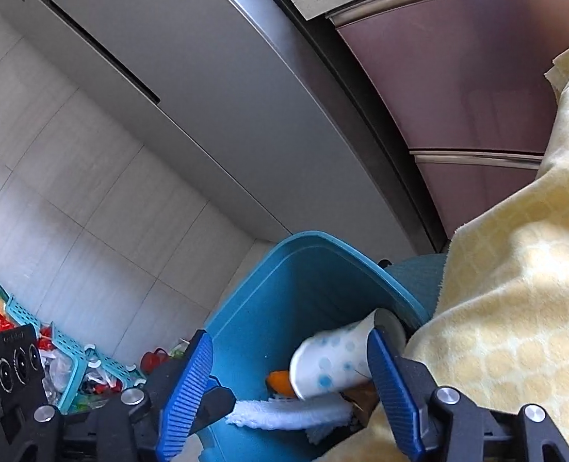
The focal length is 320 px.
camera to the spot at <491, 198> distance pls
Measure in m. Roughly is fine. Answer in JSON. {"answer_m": 0.56}
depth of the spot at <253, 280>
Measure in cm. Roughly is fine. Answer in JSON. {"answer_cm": 28}
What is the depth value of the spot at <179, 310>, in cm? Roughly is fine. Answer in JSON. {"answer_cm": 138}
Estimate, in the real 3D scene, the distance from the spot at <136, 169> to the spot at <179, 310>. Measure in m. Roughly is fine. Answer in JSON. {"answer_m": 0.66}
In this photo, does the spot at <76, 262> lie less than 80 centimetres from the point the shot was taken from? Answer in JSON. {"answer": false}
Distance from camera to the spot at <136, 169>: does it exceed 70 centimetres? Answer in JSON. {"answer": true}
